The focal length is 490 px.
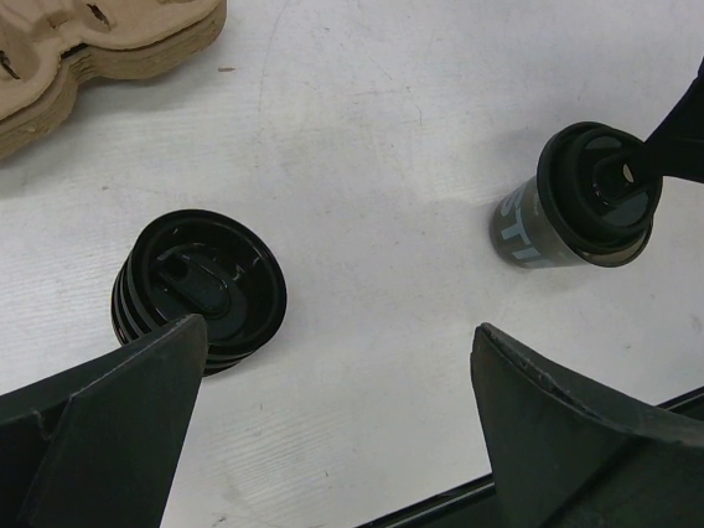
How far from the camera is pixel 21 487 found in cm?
6.8

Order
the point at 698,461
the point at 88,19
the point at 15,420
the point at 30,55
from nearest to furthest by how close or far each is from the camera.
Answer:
the point at 698,461 < the point at 15,420 < the point at 30,55 < the point at 88,19

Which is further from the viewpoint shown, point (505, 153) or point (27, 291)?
point (505, 153)

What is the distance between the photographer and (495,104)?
427 mm

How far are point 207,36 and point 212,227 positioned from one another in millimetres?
127

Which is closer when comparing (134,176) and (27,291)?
(27,291)

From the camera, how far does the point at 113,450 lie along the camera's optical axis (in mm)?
94

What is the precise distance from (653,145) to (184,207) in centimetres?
30.2

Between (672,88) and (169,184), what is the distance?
49.4 centimetres

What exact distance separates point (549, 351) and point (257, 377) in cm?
24.1

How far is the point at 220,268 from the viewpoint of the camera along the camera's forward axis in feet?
0.940

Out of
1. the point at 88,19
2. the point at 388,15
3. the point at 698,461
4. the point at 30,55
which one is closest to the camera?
the point at 698,461

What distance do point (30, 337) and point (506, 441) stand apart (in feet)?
0.986

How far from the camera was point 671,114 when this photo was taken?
271mm

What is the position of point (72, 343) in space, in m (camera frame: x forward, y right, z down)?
(0.305, -0.177, 0.051)

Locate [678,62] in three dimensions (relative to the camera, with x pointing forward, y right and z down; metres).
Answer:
(0.501, 0.337, -0.208)

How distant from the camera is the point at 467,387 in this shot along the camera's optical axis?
377 mm

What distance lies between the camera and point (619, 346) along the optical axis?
42.4cm

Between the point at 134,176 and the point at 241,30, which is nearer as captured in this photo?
the point at 134,176

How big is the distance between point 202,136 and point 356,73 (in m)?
0.134

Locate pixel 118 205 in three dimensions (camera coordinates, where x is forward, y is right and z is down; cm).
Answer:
(32.6, -15.7, -3.9)

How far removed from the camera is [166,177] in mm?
338

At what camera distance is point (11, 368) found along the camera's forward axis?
0.962 feet
